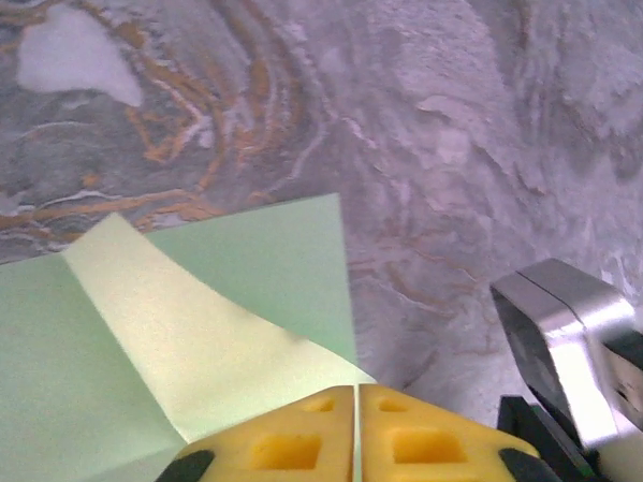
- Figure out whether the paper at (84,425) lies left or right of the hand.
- left
